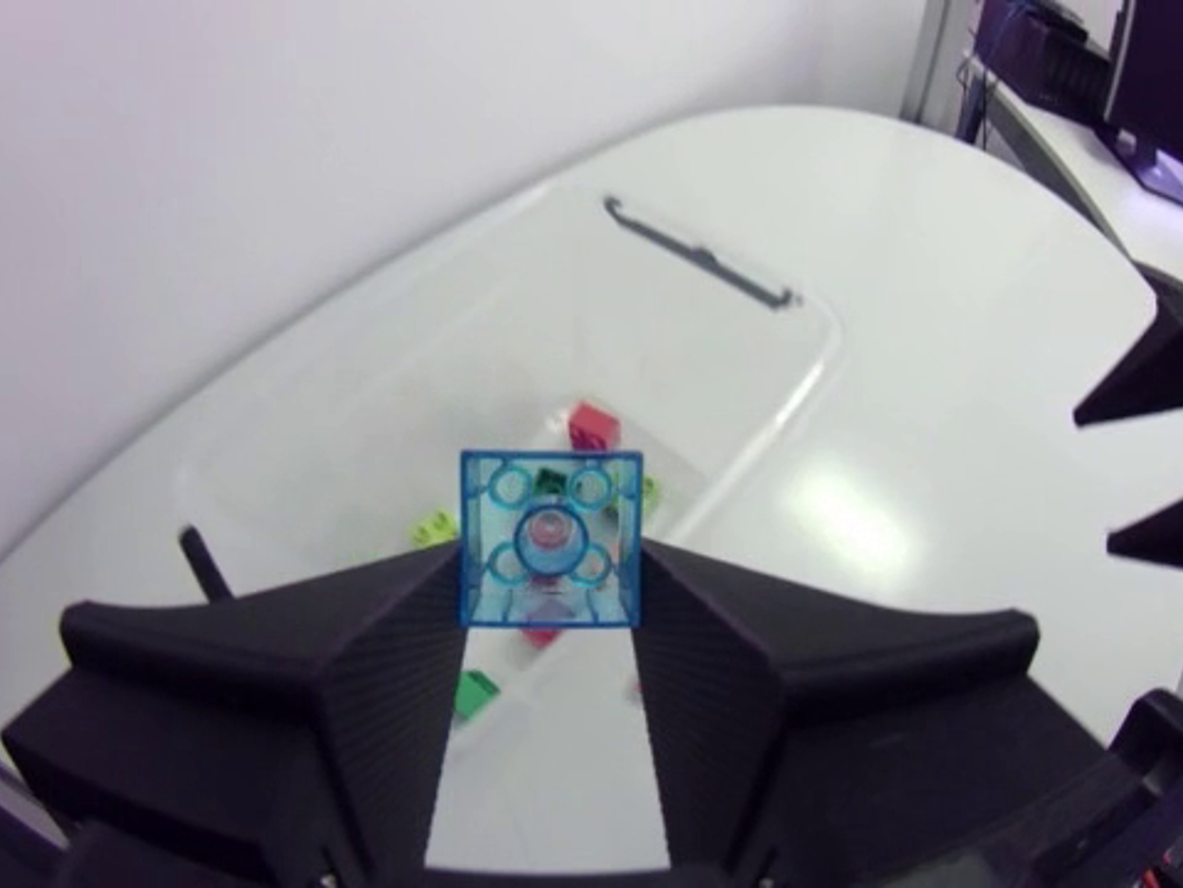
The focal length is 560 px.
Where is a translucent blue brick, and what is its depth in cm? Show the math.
Position in the image: (553, 501)
Edges: (462, 540), (639, 540)
Size in the image = 639 − 462 = 177 px
True size ≈ 3.1 cm
Depth = focal length × true size / size in the image = 560 × 3.1 / 177 = 9.8 cm
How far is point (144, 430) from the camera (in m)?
0.470
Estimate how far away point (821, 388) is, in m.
0.411
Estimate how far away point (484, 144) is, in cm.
54.0
